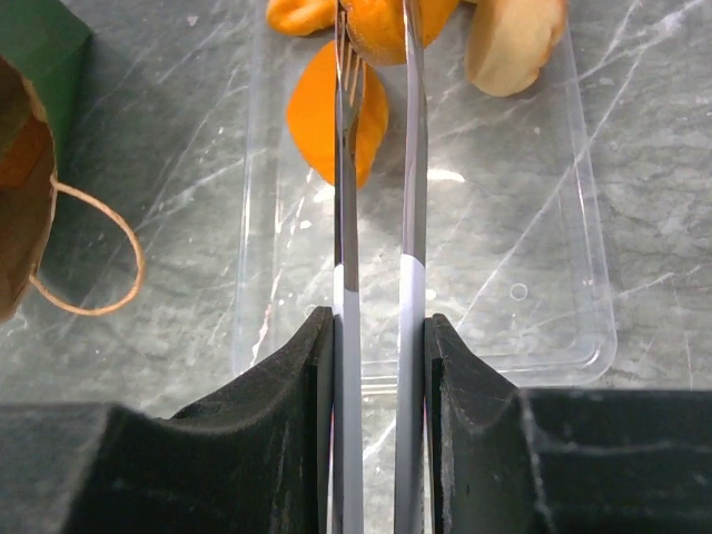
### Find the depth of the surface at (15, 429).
3.5cm.

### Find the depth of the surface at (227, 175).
41.1cm.

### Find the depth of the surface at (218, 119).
43.1cm.

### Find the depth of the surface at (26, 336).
46.0cm.

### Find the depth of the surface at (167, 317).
40.0cm.

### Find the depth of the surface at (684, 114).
27.6cm.

